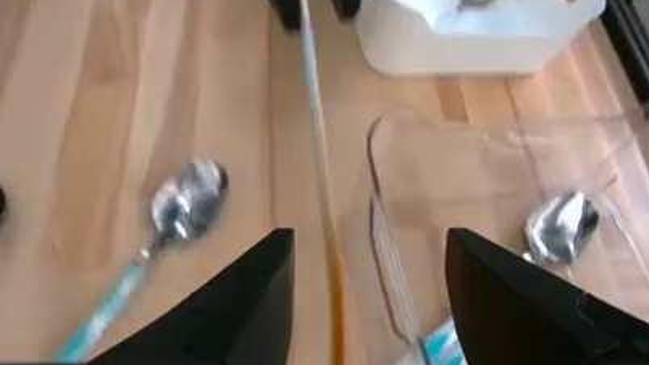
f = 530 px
**How far must the arm move sideways so the gripper is aligned with the spoon located at (186, 204)? Use a full sentence.**
Taken left-right from the claw, the spoon located at (186, 204) is located 10.4 cm to the left.

**How much more must the gripper move forward for its fingers to be level with the spoon located at (186, 204)? Use a full sentence.**
The fingertips would draw level with the spoon located at (186, 204) after a forward move of 20.6 cm.

